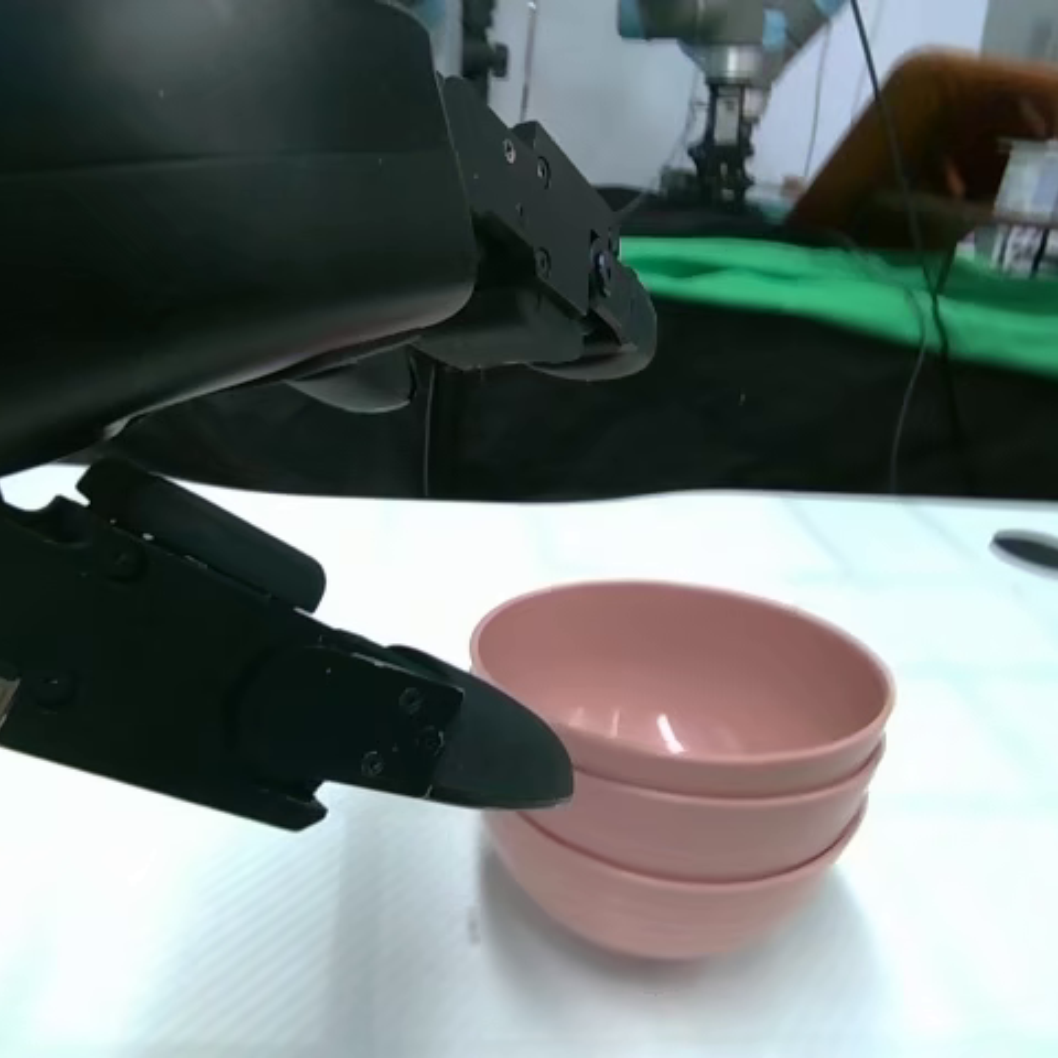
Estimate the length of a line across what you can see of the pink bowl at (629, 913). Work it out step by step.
Physical span ~ 7.6 cm
Edges: (521, 887), (819, 885)
Span in the image = sqrt((819 - 521)**2 + (887 - 885)**2) = 298 px
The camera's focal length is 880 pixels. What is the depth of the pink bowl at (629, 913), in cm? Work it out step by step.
Distance from the camera = focal length * physical span / span in the image = 880 * 7.6 / 298 = 22.4 cm
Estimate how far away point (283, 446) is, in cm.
79.3
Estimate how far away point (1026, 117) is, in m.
0.921
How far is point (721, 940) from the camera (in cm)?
21.6
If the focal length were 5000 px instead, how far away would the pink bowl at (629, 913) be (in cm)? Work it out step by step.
Distance from the camera = focal length * physical span / span in the image = 5000 * 7.6 / 298 = 127.5 cm
